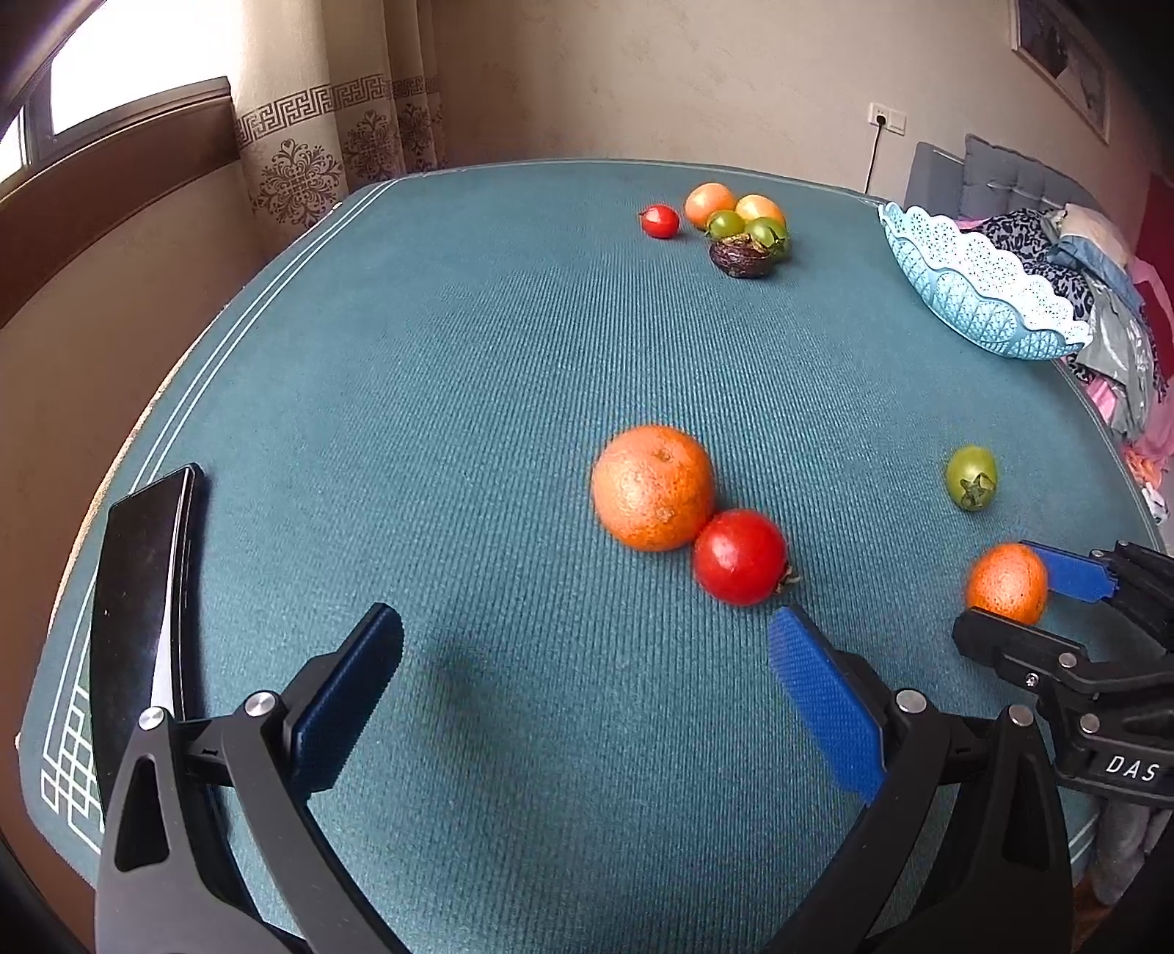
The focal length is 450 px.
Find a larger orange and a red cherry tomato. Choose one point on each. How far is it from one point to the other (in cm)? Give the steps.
Larger orange: at (654, 475), depth ≈ 12.7 cm
Red cherry tomato: at (739, 551), depth ≈ 12.0 cm
Offset in the image plane ≈ 3.2 cm
Depth offset = 12.7 − 12.0 = 0.7 cm
Straight-line distance = √(offset in the image plane² + depth offset²) = √(3.2² + 0.7²) = 3.3 cm
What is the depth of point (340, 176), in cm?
47.5
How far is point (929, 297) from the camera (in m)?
0.234
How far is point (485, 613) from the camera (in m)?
0.131
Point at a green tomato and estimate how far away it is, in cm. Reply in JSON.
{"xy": [963, 472], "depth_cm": 14.3}
